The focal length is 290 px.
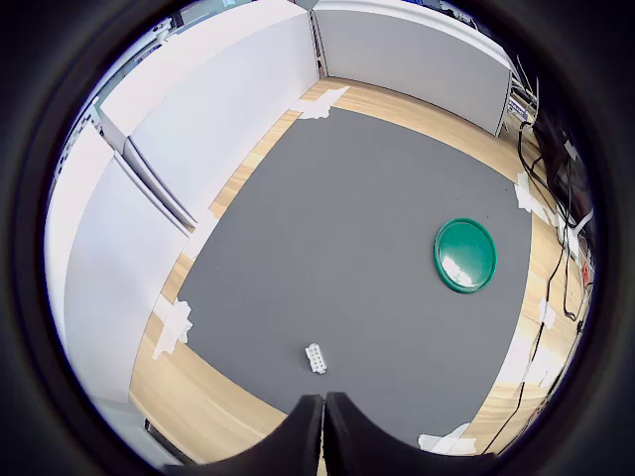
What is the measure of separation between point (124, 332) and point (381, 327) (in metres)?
0.321

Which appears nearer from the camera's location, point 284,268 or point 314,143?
point 284,268

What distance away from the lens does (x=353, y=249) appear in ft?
0.967

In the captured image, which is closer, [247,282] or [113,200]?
[113,200]

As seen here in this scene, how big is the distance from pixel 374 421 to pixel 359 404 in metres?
0.030

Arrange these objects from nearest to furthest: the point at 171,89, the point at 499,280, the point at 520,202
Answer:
the point at 171,89 < the point at 499,280 < the point at 520,202

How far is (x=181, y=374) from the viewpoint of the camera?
10.19 inches

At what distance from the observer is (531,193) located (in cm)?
28.8

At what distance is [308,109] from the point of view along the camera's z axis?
0.395 meters

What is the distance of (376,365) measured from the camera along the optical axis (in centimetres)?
24.4

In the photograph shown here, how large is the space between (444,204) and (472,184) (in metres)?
0.063

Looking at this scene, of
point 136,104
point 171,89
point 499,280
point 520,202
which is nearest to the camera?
point 136,104

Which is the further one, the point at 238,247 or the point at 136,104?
the point at 238,247

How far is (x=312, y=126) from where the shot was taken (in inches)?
14.82

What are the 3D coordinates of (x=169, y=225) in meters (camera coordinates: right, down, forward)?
(-0.181, -0.024, 0.288)

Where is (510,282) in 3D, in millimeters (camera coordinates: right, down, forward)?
(228, 44, 249)

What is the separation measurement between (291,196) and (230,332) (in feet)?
0.567

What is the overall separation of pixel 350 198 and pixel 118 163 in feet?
0.893

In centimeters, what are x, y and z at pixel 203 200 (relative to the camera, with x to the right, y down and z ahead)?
(-15.0, -5.8, 33.0)

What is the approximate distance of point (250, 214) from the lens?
1.080ft

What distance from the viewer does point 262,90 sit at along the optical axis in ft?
1.066

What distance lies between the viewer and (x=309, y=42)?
0.336 m

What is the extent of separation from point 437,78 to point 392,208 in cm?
24.9
